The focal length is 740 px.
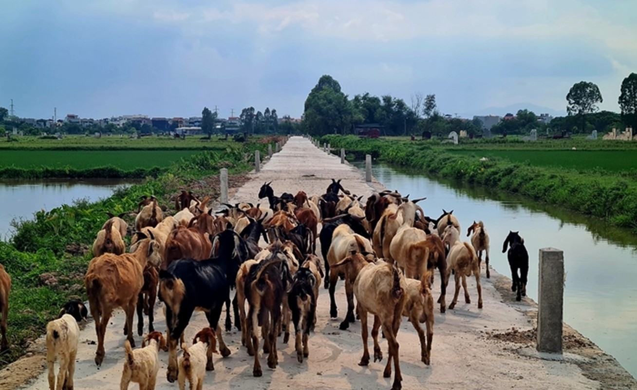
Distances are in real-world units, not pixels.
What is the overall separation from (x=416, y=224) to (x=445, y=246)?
817 millimetres

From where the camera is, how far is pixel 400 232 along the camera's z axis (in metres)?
11.1

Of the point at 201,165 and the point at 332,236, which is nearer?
the point at 332,236

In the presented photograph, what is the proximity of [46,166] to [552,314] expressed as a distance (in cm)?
3950

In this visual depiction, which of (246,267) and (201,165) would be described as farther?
(201,165)

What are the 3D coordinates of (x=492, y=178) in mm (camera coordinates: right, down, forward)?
(8204, -769, 35031)

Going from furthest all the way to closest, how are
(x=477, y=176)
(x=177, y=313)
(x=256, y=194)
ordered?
(x=477, y=176)
(x=256, y=194)
(x=177, y=313)

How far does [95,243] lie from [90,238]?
4817 millimetres

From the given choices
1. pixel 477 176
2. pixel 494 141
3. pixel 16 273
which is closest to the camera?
pixel 16 273

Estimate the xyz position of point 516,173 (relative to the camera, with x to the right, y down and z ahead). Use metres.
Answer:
(8.97, -0.98, 33.59)

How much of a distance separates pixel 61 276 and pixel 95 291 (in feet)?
12.4

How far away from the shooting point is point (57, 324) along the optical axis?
668 centimetres

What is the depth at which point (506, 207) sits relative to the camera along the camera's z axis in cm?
2683

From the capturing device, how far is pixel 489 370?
7953mm

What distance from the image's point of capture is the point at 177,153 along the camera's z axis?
60156 millimetres

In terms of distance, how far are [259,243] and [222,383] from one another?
7.77 m

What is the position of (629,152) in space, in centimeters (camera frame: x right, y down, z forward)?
(2235, -306, 5334)

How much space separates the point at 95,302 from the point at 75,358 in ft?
1.96

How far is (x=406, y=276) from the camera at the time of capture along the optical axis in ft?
34.9

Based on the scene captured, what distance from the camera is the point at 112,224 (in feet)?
37.1

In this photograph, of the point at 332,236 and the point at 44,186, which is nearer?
the point at 332,236

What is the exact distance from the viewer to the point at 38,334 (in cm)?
898

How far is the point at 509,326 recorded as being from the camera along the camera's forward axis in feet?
32.6
